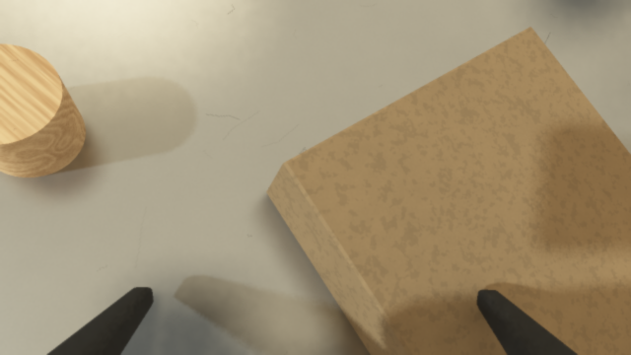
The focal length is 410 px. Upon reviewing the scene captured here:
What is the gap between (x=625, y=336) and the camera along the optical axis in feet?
0.414

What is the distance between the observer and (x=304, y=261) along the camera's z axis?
138 mm

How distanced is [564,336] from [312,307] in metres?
0.076

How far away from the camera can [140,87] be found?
14.1 centimetres

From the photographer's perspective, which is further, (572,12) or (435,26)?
(572,12)

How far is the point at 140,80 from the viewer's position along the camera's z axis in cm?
14.2

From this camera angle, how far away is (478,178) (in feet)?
0.426

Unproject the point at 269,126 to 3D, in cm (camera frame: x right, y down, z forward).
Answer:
(-1.7, -1.9, 15.0)

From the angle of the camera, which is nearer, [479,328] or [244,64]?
[479,328]

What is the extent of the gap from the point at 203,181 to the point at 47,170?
0.148ft

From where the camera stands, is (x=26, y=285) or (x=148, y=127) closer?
(x=26, y=285)

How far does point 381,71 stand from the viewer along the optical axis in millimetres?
172

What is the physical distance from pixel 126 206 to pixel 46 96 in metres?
0.039

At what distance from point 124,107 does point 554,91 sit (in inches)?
6.04

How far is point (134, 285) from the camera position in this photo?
4.79 inches

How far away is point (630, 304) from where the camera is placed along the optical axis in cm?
13.1

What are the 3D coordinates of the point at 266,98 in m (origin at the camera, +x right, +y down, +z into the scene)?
(-0.018, -0.030, 0.153)
